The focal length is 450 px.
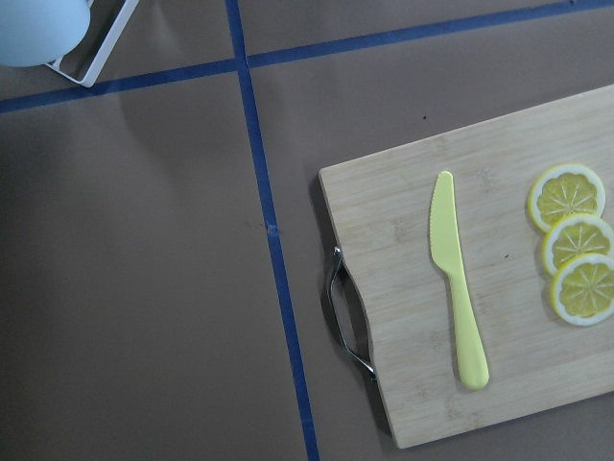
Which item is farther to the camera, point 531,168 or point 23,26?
point 531,168

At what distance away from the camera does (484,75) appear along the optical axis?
0.359 m

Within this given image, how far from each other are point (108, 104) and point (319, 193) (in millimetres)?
185

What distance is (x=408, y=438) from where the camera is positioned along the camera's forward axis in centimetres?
37.0

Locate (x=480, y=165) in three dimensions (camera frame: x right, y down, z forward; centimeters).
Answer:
(13.6, -5.3, 35.2)

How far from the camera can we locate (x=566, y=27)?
0.356 metres

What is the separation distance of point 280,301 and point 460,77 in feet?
0.765

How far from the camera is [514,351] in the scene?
0.365 m

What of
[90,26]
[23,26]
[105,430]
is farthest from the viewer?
[105,430]

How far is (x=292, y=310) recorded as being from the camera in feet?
1.219

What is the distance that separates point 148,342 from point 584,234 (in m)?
0.363

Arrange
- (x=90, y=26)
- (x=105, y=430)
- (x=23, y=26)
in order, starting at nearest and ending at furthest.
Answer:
(x=23, y=26) → (x=90, y=26) → (x=105, y=430)

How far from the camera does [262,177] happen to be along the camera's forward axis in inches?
14.33

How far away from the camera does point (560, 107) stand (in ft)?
1.150

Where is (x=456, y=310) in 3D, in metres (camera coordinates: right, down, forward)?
(0.120, 0.063, 0.361)

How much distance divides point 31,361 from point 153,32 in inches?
11.38

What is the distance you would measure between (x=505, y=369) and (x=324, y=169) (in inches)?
8.67

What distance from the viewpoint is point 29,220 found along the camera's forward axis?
36.4 cm

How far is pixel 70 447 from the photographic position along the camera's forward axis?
37.7 cm

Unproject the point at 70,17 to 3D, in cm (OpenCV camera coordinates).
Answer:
(-13.9, -12.7, 26.1)

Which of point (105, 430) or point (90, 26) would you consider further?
point (105, 430)

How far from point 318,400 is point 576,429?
8.73 inches
